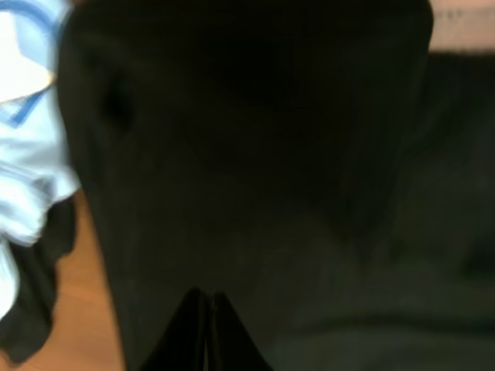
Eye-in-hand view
> How far into the scene is the dark cloth seen at (x=304, y=156), counting from the camera (centimeters)? Reply in plain English.
18.4 centimetres, roughly.
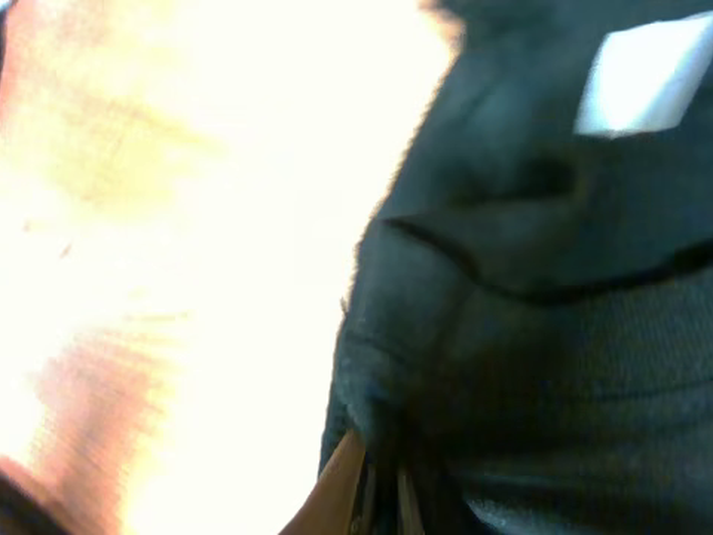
> How far into the scene is the white tag seen at (x=654, y=57), counting from the camera (centimeters)? Reply in plain English.
14.5 centimetres, roughly.
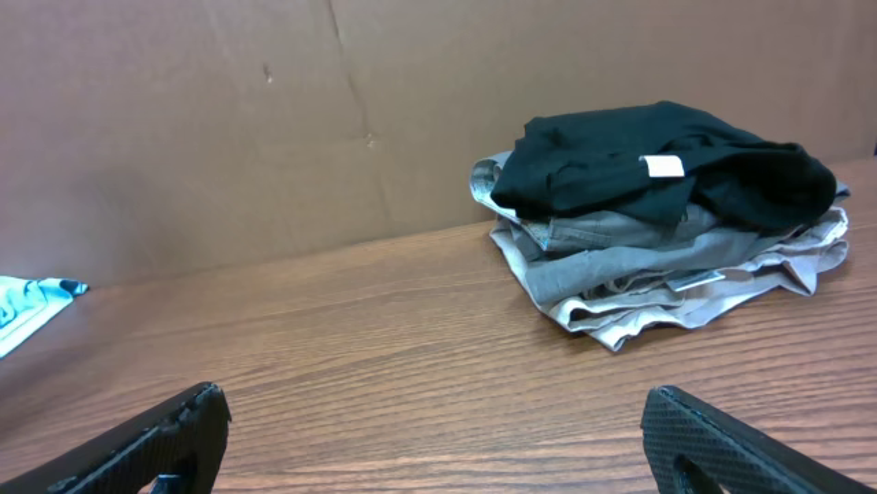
> How far into the scene is the black cloth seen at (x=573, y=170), counting from the camera (centimeters)? Reply in plain English.
37.3 centimetres, roughly.
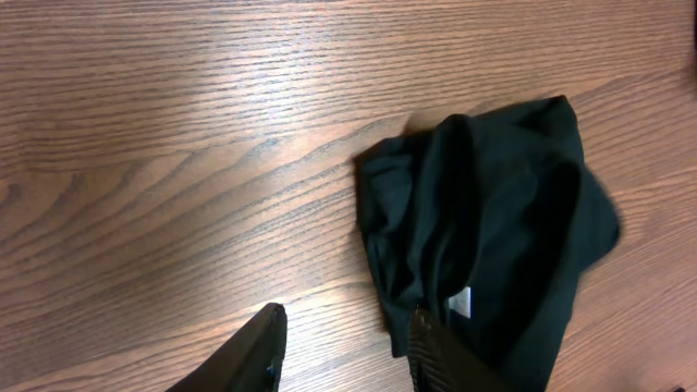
> How far into the scene is the black cloth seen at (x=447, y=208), counting from the camera (centimeters)? Reply in plain English.
25.8 centimetres, roughly.
